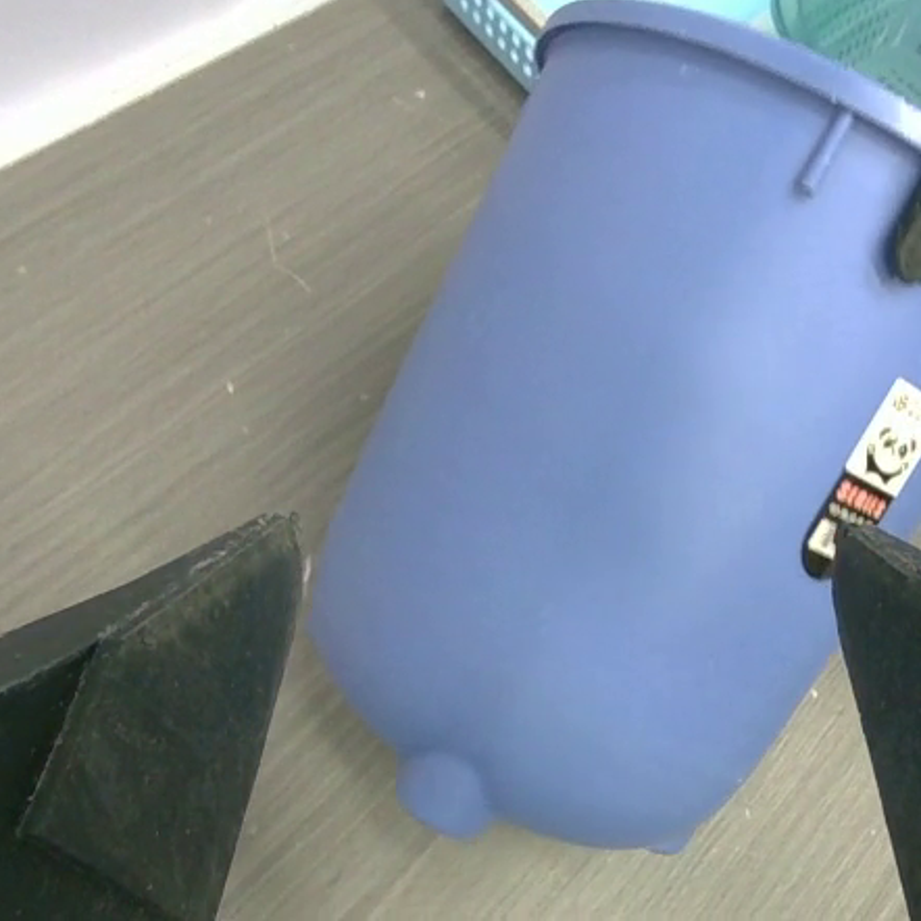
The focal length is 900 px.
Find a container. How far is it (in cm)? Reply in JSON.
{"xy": [576, 628], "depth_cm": 29.4}
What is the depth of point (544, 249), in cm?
30.1
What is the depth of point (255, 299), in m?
0.55
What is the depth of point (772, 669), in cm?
31.1
